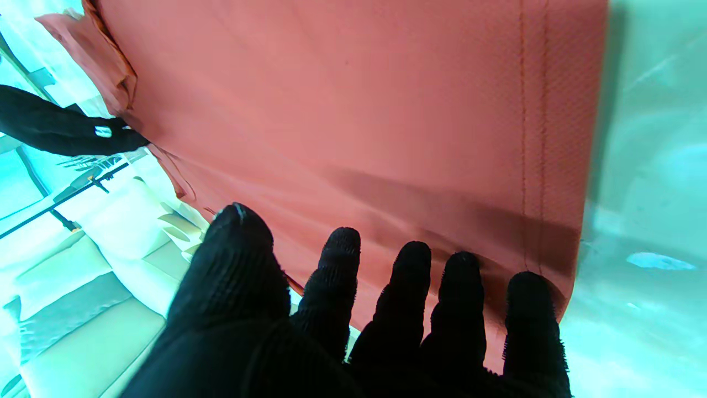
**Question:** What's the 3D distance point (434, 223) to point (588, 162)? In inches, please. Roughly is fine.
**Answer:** I'd say 3 inches.

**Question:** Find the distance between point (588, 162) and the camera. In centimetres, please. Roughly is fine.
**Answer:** It's about 9 centimetres away.

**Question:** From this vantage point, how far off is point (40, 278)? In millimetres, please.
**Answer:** Somewhere near 770 millimetres.

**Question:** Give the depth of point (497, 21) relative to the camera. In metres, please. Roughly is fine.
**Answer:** 0.08 metres or so.

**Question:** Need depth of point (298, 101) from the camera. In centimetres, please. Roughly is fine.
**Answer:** About 16 centimetres from the camera.

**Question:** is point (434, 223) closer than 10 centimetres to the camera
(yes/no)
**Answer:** No.

